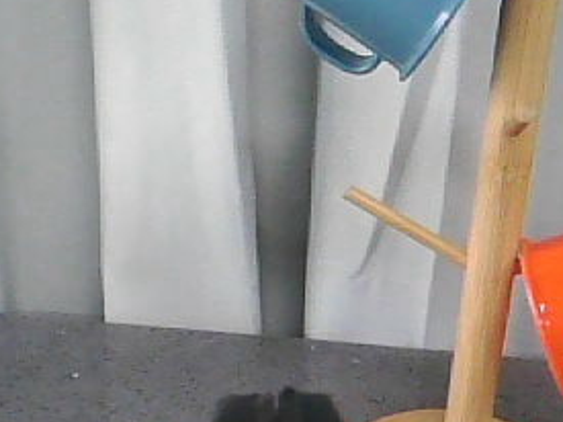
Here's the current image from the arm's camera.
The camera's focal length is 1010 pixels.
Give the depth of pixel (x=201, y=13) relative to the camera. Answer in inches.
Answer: 22.0 in.
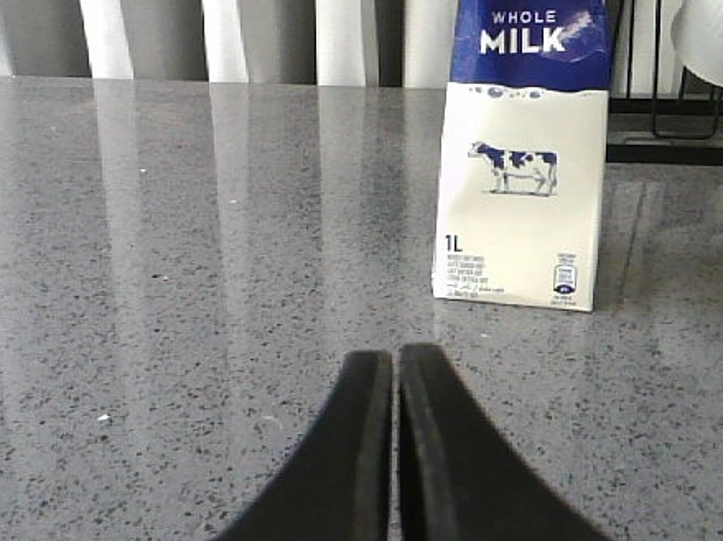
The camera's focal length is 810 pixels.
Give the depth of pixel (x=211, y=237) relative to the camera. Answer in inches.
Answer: 18.1 in.
